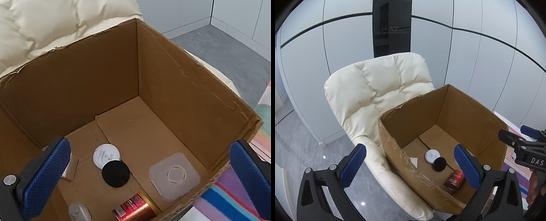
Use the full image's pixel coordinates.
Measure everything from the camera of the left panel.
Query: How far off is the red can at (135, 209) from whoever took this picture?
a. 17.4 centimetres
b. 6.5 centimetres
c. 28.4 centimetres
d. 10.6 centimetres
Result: c
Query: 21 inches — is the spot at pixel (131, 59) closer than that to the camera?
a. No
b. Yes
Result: b
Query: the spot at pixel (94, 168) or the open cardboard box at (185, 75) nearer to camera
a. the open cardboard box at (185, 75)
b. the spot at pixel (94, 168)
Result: a
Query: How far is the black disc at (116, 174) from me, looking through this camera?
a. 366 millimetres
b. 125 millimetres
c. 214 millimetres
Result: a
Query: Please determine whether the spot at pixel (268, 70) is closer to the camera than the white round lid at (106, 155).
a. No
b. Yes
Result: a
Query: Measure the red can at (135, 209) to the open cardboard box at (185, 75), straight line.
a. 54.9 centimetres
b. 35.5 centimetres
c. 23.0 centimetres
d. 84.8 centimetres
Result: c
